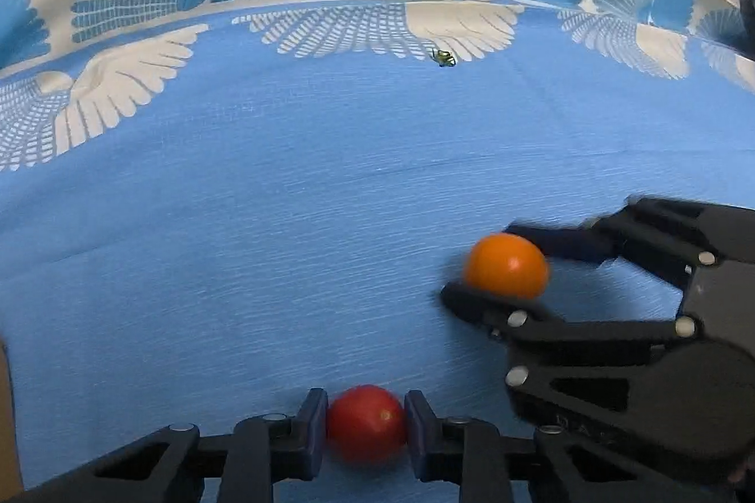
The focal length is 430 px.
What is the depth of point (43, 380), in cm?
15.9
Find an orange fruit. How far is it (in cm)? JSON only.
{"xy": [505, 264], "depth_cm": 17.4}
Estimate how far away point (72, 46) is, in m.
0.26
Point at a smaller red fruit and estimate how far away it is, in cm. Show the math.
Position in the image: (366, 421)
Opposite edges: (366, 385), (366, 463)
Size in the image = 463 - 385 = 78 px
Real size ≈ 2.6 cm
Distance from the camera = focal length · real size / size in the image = 430 · 2.6 / 78 = 14.3 cm
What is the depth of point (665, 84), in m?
0.33
